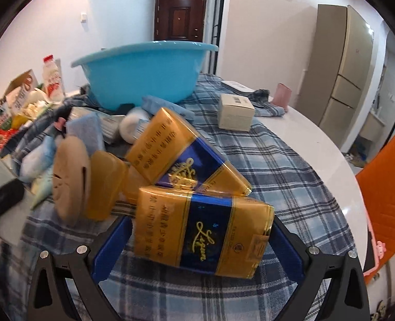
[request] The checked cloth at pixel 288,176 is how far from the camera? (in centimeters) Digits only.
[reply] 17.7
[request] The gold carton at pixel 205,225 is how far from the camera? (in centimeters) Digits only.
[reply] 8.6
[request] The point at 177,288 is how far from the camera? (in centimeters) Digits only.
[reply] 8.6
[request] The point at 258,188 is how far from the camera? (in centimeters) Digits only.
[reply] 16.1
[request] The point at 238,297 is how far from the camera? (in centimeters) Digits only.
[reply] 8.1
